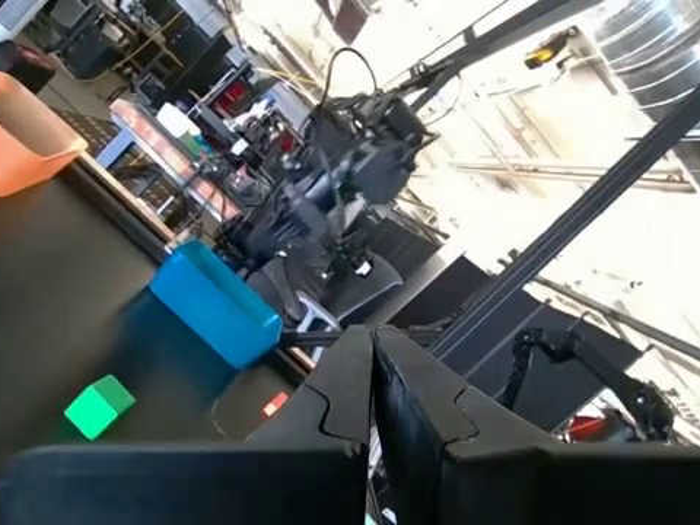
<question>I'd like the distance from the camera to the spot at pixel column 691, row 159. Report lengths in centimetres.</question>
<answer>~255.1 cm</answer>
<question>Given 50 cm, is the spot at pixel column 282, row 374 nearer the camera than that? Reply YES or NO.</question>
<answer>NO</answer>
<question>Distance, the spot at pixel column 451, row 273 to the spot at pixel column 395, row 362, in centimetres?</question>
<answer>~422.3 cm</answer>
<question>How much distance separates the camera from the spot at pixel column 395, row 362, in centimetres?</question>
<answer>~8.4 cm</answer>
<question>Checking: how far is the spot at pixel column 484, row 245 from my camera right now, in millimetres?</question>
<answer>~4402 mm</answer>
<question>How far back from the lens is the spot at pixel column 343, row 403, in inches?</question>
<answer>~2.7 in</answer>
